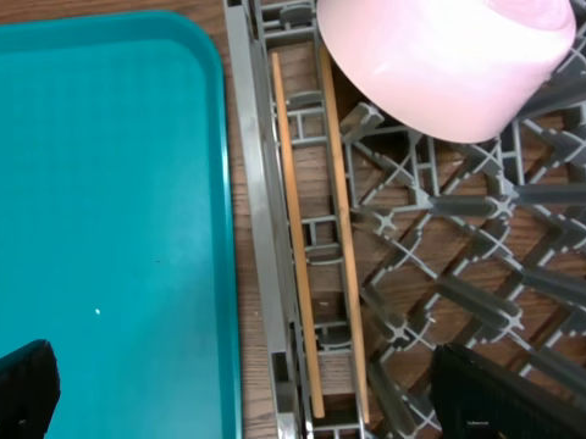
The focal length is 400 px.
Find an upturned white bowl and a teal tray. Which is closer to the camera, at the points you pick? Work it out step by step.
Upturned white bowl: at (443, 61), depth ≈ 15.7 cm
Teal tray: at (40, 183), depth ≈ 29.7 cm
Comparison: 15.7 < 29.7
Answer: upturned white bowl
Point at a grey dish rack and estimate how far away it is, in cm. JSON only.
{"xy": [482, 304], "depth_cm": 19.7}
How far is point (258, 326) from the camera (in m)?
0.286
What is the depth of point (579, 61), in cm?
22.6
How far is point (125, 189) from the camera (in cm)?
29.0
